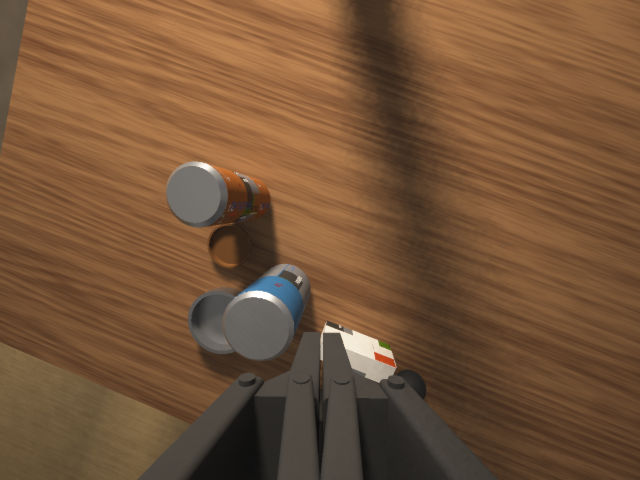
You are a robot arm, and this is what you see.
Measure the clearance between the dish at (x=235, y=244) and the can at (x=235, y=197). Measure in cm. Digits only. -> 1.1
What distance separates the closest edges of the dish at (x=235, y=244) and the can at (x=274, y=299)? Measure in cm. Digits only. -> 2.9
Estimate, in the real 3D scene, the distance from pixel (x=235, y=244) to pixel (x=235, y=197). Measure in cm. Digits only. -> 13.5
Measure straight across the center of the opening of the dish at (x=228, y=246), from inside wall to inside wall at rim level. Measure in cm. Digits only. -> 5.3
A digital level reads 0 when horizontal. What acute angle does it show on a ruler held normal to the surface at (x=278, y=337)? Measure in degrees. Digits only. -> 90
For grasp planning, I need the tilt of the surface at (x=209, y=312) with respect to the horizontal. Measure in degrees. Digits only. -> 0
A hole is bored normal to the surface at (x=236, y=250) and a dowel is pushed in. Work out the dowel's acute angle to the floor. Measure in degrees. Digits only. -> 90
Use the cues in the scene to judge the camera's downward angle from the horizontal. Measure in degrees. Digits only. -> 81
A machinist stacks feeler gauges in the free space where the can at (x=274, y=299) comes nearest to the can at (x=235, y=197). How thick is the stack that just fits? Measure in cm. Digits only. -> 6.5
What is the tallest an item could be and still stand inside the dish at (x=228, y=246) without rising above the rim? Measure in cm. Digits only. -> 0.7
